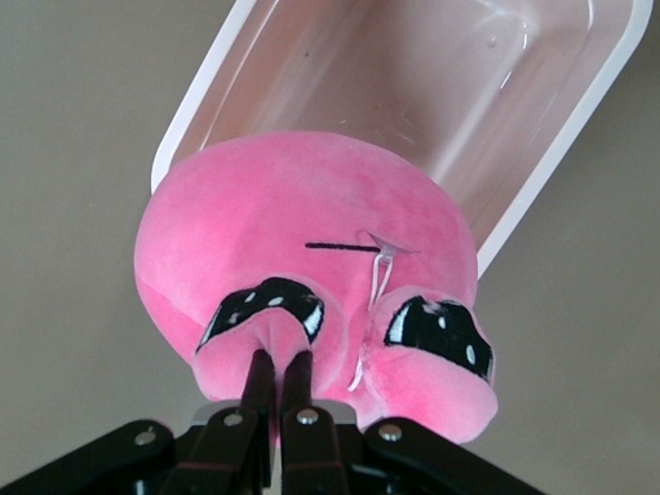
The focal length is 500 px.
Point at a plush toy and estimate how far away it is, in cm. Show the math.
Position in the image: (284, 244)
Opposite edges: (137, 241), (473, 303)
Size in the image = √((473 − 137)² + (303 − 241)²) = 342 px
True size ≈ 15.3 cm
Distance from the camera = focal length × true size / size in the image = 500 × 15.3 / 342 = 22.4 cm
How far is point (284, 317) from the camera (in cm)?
16.3
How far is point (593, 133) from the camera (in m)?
0.457
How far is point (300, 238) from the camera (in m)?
0.210
